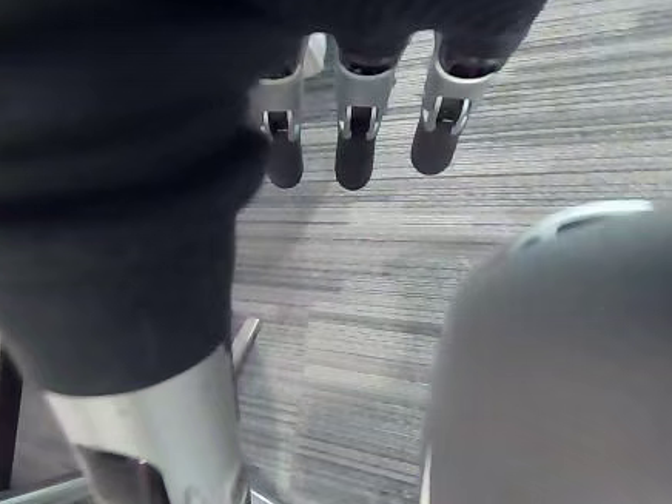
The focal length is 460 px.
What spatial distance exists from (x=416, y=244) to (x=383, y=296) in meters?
0.084

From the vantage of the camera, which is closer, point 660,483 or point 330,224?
point 660,483

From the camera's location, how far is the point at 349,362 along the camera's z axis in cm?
64.3

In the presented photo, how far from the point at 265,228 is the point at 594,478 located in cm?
67.7

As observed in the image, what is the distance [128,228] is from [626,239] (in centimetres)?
11.6

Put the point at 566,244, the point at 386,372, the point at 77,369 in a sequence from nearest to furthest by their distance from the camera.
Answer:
the point at 77,369 < the point at 566,244 < the point at 386,372

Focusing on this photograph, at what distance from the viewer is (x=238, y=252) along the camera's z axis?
75.9 centimetres

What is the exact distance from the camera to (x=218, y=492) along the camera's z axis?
7.5cm

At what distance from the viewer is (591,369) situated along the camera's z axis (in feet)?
0.347

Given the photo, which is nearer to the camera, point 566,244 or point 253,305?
point 566,244

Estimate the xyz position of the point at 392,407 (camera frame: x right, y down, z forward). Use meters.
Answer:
(0.074, 0.206, 0.606)

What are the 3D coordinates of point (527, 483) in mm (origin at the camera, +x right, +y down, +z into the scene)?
(41, 50, 100)

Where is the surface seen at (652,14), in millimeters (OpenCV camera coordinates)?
(359, -268, 591)

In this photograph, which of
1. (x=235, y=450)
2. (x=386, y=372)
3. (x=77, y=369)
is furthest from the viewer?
(x=386, y=372)

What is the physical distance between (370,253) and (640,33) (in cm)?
39.7

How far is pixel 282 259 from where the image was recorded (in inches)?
28.40

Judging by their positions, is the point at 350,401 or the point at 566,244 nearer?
the point at 566,244

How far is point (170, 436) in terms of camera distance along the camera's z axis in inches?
2.59

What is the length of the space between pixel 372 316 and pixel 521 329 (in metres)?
0.529

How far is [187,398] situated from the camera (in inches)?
2.52

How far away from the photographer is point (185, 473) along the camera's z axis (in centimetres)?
7.0

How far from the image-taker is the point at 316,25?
2.19 inches

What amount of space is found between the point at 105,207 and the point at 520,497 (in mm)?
100
